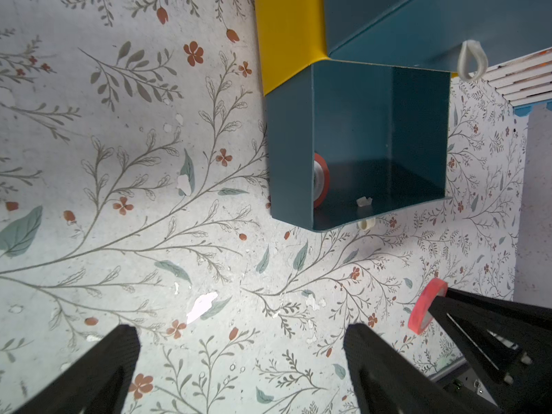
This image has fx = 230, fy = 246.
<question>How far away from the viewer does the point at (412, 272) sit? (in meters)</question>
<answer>Depth: 0.356 meters.</answer>
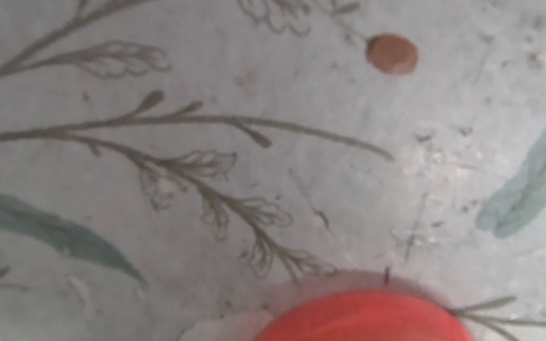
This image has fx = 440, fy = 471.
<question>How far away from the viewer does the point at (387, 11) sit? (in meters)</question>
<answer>Depth: 0.063 meters.</answer>
